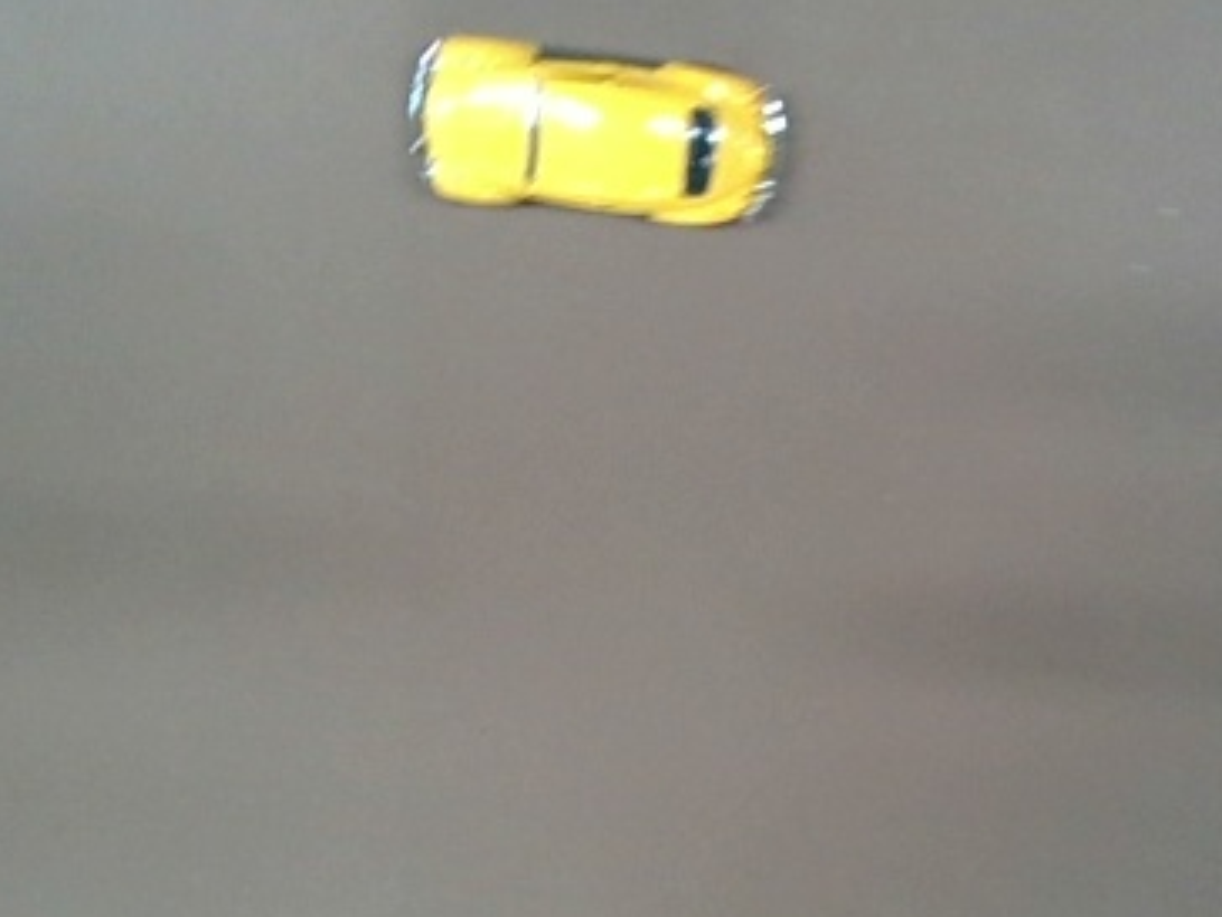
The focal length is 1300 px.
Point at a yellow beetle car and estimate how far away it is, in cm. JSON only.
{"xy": [522, 122], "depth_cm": 38.0}
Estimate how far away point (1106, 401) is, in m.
0.43
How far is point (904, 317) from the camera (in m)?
0.42
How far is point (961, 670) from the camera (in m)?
0.47
